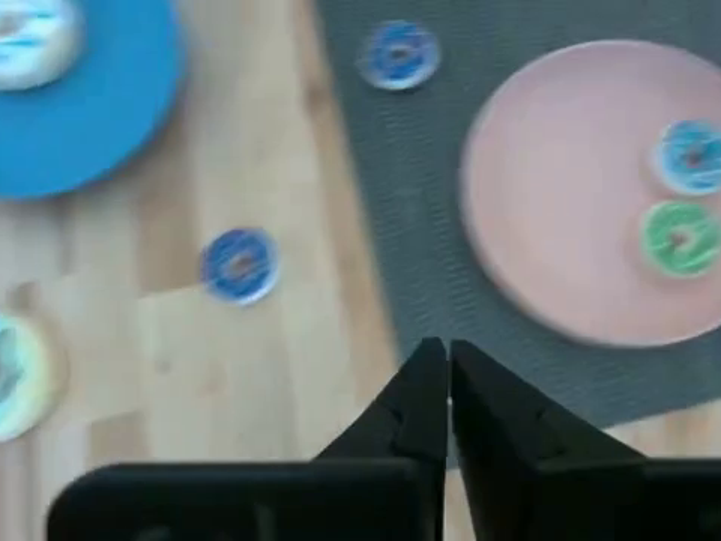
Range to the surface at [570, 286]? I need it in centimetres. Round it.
Somewhere near 29 centimetres.
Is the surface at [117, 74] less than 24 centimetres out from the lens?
no
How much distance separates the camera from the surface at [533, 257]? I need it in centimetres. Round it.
30 centimetres, roughly.
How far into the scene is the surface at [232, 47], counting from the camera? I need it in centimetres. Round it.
It's roughly 37 centimetres from the lens.
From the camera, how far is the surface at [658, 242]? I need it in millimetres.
Estimated at 280 millimetres.
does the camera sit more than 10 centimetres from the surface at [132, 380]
yes
